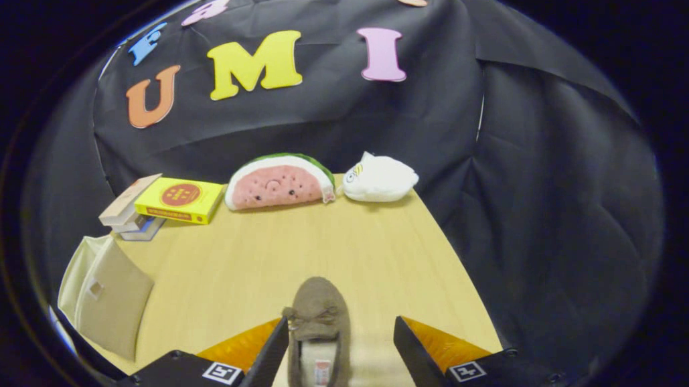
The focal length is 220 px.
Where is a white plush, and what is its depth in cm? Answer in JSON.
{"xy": [379, 177], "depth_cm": 52.0}
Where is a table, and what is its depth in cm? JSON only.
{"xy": [341, 250], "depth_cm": 44.6}
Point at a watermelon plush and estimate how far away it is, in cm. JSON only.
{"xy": [280, 181], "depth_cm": 51.3}
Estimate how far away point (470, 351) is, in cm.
8.3
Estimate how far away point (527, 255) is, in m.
0.584
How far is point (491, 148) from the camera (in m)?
0.680
